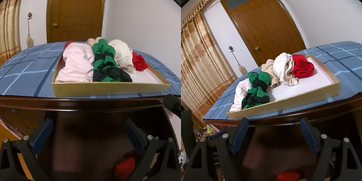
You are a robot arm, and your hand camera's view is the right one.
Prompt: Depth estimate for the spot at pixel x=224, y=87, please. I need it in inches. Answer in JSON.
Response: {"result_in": 56.1}

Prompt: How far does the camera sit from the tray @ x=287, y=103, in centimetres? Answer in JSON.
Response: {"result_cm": 16.7}

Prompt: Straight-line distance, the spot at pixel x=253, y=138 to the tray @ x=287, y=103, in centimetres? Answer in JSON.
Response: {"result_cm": 27.9}

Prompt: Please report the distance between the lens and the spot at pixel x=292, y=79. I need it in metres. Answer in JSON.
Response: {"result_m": 0.238}

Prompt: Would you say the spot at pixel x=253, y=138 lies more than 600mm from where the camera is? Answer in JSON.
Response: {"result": false}

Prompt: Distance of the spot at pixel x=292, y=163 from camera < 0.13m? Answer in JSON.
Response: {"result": false}

